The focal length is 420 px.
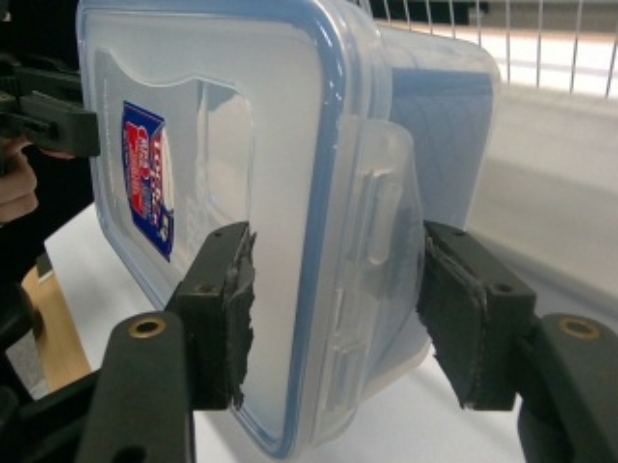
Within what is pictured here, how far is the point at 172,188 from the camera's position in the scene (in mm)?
165

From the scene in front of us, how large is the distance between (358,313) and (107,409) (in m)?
0.060

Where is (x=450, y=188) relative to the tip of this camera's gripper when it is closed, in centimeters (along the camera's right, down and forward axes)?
(3.4, -1.9, 0.8)

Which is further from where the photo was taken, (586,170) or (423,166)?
(586,170)

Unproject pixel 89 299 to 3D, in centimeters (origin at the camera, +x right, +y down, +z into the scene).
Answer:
(-21.0, 6.6, 39.5)

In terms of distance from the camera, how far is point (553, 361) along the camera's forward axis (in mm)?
62

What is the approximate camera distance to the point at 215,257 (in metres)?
0.081

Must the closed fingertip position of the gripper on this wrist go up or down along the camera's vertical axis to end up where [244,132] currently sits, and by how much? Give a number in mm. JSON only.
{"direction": "up", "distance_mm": 31}

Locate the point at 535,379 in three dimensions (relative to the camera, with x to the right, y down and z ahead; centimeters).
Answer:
(3.7, 2.4, 6.8)

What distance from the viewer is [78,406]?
60mm

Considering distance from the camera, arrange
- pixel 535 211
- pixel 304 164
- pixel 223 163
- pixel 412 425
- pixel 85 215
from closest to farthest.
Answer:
1. pixel 304 164
2. pixel 223 163
3. pixel 412 425
4. pixel 535 211
5. pixel 85 215

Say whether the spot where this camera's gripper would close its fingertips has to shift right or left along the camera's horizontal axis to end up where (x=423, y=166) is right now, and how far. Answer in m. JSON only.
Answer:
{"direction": "right", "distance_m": 0.022}

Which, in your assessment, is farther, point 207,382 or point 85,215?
point 85,215

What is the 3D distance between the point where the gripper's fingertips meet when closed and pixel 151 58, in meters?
0.112

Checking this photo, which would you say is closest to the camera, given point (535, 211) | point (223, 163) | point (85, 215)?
point (223, 163)

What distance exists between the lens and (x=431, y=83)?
0.095 meters

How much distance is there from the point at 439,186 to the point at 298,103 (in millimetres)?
49

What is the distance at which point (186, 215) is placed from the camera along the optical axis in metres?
0.161

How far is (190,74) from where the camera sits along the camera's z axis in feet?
0.428

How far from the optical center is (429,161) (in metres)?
0.103

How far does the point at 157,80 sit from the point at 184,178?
0.042 metres

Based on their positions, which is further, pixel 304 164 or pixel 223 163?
pixel 223 163

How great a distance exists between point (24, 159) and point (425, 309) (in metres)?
0.299

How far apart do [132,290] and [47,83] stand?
19.8 cm

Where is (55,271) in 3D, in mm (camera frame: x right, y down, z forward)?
(-280, 44, 454)

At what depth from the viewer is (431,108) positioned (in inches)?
3.79
